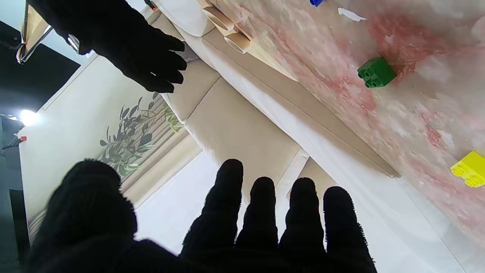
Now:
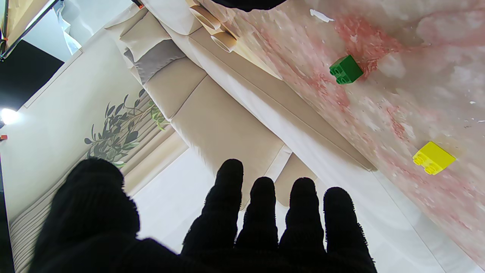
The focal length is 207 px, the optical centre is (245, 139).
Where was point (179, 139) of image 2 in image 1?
[193, 142]
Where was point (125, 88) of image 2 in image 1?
[140, 91]
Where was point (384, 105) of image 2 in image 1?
[418, 110]
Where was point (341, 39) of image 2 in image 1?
[373, 39]
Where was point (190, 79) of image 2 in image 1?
[203, 81]
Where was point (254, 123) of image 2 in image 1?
[269, 126]
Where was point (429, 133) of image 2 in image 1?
[472, 142]
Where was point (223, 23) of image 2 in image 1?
[237, 24]
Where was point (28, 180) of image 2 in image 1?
[46, 181]
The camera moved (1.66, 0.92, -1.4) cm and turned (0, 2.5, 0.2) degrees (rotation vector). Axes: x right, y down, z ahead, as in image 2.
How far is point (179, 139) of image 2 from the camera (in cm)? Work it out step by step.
In image 1: (193, 142)
Lens distortion: small
Corrected for the turn = (193, 142) rotated by (0, -2.5, -0.2) degrees = (183, 142)
Shift in x = 183 - 179 = 4 px, too small to triangulate
Depth ≈ 66.7 cm
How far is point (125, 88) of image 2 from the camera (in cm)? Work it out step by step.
In image 1: (140, 91)
Lens distortion: small
Corrected for the turn = (140, 91) rotated by (0, -2.5, -0.2) degrees = (128, 90)
Shift in x = 128 - 125 = 3 px, too small to triangulate
Depth ≈ 79.1 cm
